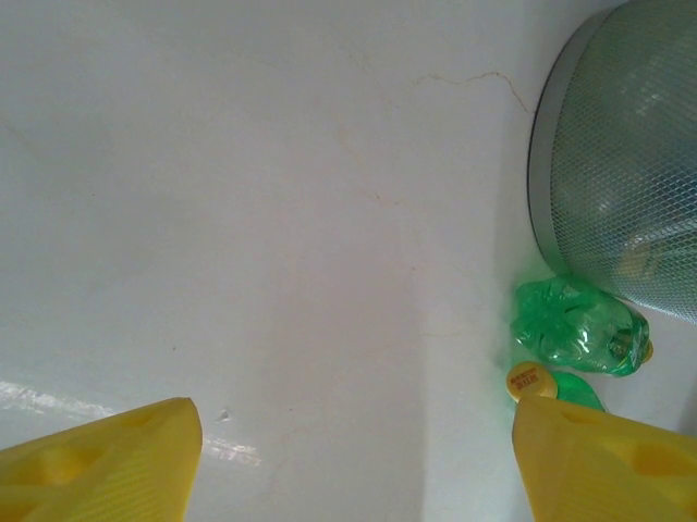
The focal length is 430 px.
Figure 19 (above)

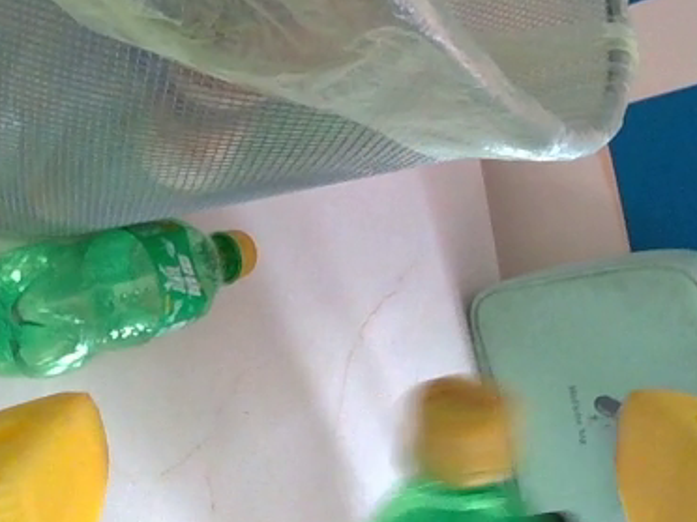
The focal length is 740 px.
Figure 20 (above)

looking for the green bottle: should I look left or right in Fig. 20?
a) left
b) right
a
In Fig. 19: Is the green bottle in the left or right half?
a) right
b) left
a
